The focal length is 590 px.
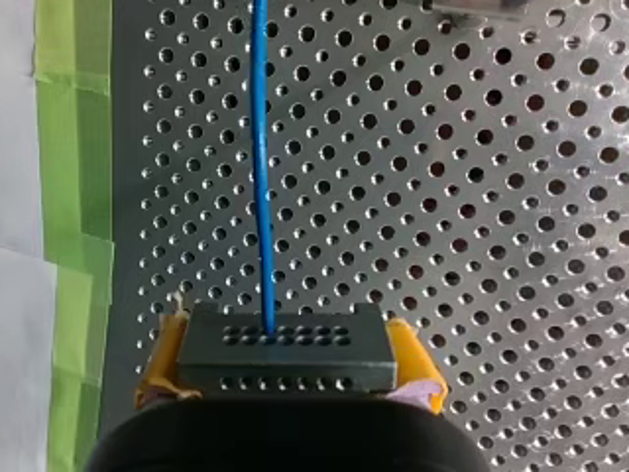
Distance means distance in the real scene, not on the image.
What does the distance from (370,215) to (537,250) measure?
91 mm

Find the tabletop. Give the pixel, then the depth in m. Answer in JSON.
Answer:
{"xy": [496, 197], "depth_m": 0.325}

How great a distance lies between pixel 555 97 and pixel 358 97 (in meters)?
0.097

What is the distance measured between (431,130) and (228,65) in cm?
11.8

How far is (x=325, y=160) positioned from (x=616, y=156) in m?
0.147

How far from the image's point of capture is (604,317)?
1.086ft

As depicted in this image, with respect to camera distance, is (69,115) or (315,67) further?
(69,115)

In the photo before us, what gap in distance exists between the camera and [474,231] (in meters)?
0.331

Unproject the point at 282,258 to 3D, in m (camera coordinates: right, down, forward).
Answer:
(-0.020, 0.014, 0.359)

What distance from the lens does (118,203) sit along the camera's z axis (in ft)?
1.216

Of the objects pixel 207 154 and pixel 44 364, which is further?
pixel 44 364

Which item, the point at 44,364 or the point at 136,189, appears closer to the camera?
the point at 136,189

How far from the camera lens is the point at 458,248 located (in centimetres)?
33.9

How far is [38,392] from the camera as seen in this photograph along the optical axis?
1.418 feet

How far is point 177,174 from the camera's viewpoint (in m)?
0.357

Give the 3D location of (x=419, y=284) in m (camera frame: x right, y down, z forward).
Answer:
(0.061, 0.028, 0.346)

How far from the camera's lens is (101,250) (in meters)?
0.383

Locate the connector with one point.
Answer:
(287, 341)

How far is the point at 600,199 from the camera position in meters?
0.316
